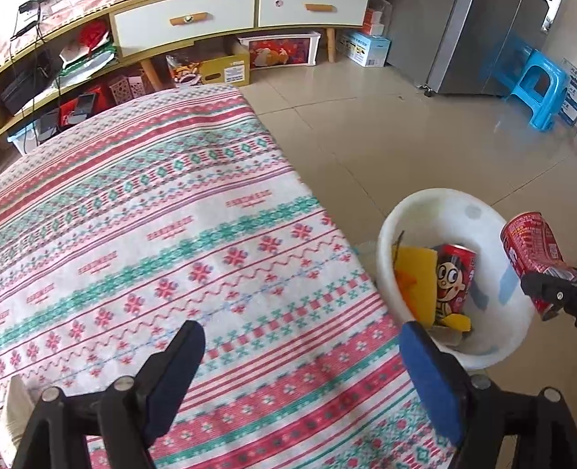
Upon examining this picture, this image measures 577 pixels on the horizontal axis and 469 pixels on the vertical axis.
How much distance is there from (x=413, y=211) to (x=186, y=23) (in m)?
0.93

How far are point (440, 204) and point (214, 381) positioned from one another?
277 mm

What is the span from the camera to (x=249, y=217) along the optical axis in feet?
0.74

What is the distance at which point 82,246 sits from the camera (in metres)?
0.20

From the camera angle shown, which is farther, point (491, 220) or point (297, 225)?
point (491, 220)

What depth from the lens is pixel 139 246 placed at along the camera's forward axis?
0.20m

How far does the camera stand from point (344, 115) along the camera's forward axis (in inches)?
34.16

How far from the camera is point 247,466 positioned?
0.411 ft

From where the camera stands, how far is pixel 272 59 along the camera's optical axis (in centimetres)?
100.5

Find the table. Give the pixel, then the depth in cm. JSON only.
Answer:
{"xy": [138, 246], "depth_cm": 20.4}

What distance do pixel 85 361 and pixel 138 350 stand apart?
0.05 m

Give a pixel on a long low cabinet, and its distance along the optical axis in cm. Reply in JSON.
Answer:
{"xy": [220, 20], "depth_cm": 74.6}

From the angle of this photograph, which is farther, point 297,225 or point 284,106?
point 284,106

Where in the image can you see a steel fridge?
[489, 24]

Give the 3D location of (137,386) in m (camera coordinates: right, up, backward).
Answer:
(-0.044, -0.042, -0.064)

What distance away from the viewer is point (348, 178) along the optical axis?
704 millimetres

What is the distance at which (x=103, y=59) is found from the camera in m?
0.63

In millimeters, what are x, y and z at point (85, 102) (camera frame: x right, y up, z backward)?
(-683, 452, -692)

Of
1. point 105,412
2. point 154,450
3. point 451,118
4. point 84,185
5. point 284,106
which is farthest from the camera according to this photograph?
point 451,118

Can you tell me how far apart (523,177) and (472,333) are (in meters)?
0.94

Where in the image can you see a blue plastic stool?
(539, 89)
